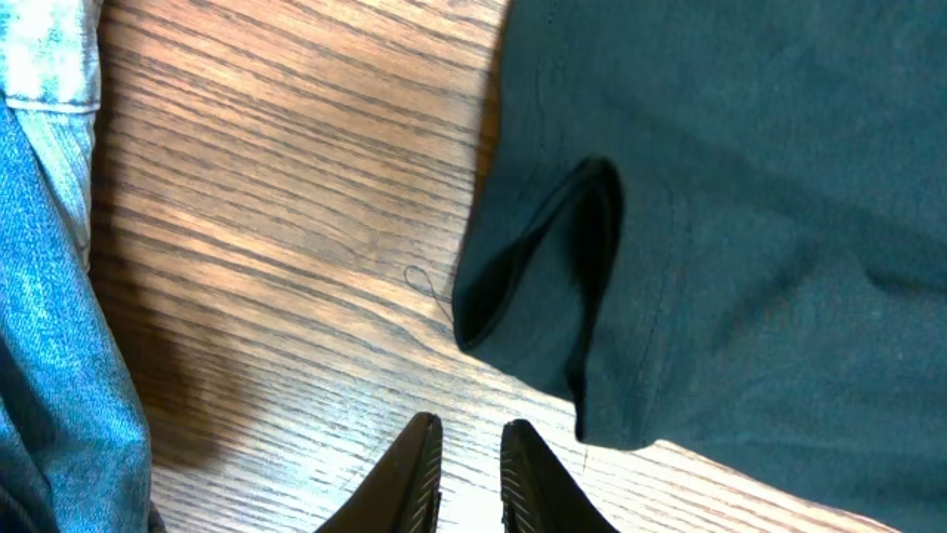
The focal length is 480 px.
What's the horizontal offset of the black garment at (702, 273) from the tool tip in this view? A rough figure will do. Probably 7 centimetres to the right.
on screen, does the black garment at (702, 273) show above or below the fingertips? The black garment at (702, 273) appears above the fingertips in the frame.
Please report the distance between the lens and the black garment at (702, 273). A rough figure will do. The camera is 15 centimetres from the black garment at (702, 273).
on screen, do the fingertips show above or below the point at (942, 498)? In the image, the fingertips are above the point at (942, 498).
